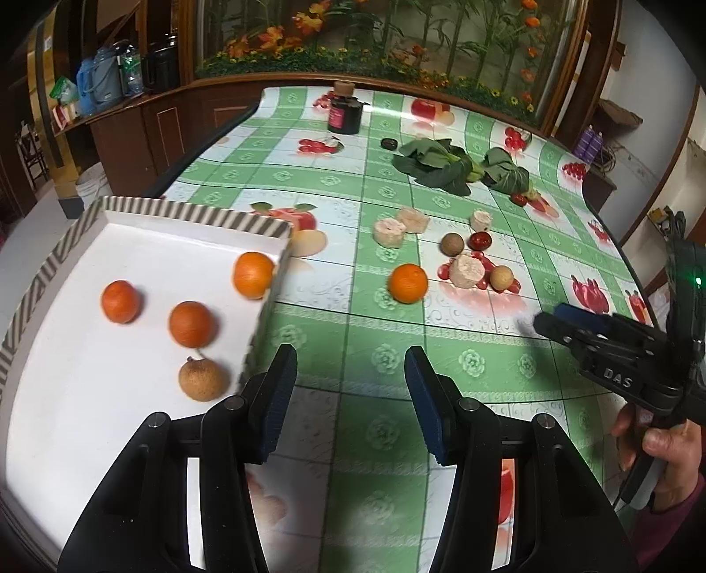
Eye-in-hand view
1. What's the distance between the point at column 482, row 260 and the point at column 381, row 243?
1) 47.1 centimetres
2) 5.2 centimetres
3) 22.6 centimetres
4) 10.8 centimetres
4) 10.8 centimetres
2. Please tell me the depth of the brown longan-looking fruit at column 203, row 379 as seen from the camera.
1) 6.8 centimetres
2) 1.9 centimetres
3) 3.6 centimetres
4) 12.8 centimetres
4) 12.8 centimetres
3. How far does the camera sit from the point at column 523, row 113?
1) 139.1 centimetres
2) 44.3 centimetres
3) 64.9 centimetres
4) 95.0 centimetres
4) 95.0 centimetres
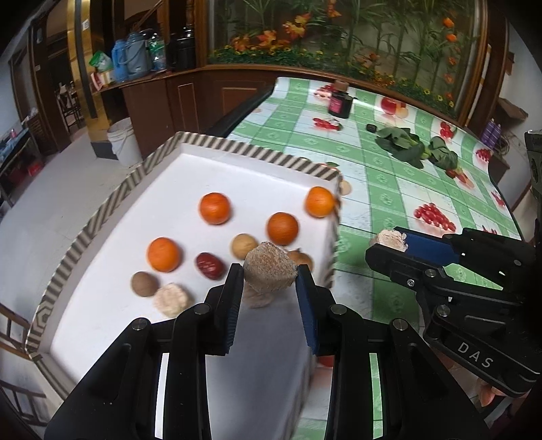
4. What's the distance between the point at column 408, row 174 and the white bucket at column 123, row 142?
1) 185.0 centimetres
2) 633.1 centimetres
3) 342.2 centimetres
1) 185.0 centimetres
5. Please tell me the depth of the brown cube-like fruit at column 269, row 267 as seen from the camera.
1) 7.8 centimetres
2) 5.3 centimetres
3) 11.4 centimetres
3) 11.4 centimetres
6. How far does the camera sit from the red date at column 209, row 265?
1) 7.7 centimetres
2) 16.3 centimetres
2) 16.3 centimetres
